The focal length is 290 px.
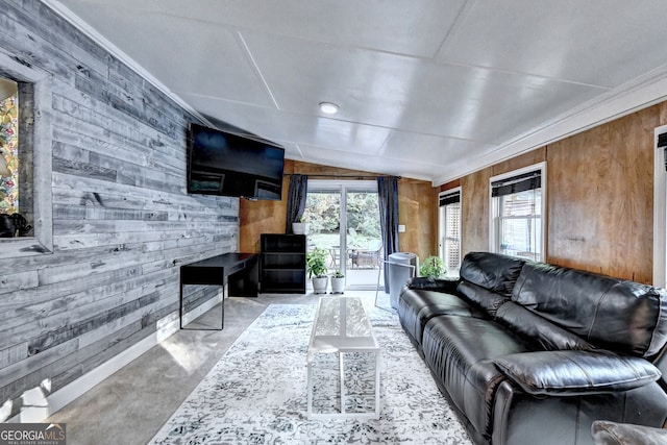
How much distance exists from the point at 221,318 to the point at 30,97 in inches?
113

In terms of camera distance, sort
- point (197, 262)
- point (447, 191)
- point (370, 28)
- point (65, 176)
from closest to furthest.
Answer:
point (370, 28)
point (65, 176)
point (197, 262)
point (447, 191)

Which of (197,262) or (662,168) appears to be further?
(197,262)

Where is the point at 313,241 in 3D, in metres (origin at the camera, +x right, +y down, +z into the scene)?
(-0.39, 0.36, 5.55)

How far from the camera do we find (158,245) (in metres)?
2.98

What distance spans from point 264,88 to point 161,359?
8.71 feet

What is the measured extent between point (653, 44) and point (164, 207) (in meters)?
3.87

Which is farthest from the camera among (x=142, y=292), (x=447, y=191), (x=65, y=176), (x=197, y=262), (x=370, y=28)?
(x=447, y=191)

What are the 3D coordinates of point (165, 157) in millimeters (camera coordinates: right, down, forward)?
(-1824, -700, 3111)

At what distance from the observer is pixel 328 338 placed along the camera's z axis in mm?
2143

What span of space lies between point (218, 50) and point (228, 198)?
119 inches

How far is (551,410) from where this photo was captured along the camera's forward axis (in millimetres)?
1361

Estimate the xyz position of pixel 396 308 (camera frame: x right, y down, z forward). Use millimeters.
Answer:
(927, 1272, 4223)

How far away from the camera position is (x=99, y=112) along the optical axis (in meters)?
2.24

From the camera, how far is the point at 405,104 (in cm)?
247

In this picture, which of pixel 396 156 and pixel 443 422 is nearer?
pixel 443 422

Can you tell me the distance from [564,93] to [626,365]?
1.69 meters

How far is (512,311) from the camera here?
7.72 feet

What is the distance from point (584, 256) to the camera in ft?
7.42

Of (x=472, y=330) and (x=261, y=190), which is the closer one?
(x=472, y=330)

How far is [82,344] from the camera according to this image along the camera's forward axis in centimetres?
211

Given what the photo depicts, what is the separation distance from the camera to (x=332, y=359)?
2.67 metres

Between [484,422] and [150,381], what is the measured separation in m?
2.37
